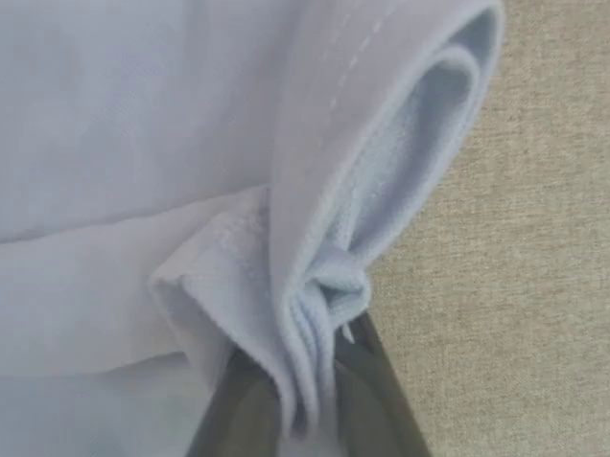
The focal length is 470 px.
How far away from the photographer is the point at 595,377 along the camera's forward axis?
0.490 feet

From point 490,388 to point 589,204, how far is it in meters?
0.062

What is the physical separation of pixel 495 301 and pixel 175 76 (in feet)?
0.350

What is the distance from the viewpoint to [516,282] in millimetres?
139

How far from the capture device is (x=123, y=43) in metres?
0.106

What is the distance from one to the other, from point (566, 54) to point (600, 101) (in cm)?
1.7

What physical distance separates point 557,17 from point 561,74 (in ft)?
0.050

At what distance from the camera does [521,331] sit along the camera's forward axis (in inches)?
5.61

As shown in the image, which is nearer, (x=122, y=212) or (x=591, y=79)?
(x=122, y=212)

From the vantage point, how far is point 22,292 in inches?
4.24

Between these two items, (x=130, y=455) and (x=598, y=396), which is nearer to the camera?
(x=130, y=455)

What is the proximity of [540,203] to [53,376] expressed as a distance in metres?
0.139

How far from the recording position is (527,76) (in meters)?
0.131

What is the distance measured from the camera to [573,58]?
0.437ft

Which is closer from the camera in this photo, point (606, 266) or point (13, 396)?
point (13, 396)

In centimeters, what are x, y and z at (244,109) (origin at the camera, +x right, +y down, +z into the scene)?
(-1.4, -2.7, 11.0)

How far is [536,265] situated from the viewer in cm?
14.0

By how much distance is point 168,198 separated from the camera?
113 millimetres

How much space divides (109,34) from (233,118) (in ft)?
0.109

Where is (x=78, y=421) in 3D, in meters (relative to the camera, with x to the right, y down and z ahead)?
(-0.057, 0.049, 0.116)

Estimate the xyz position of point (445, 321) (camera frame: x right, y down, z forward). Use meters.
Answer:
(0.041, 0.027, 0.138)
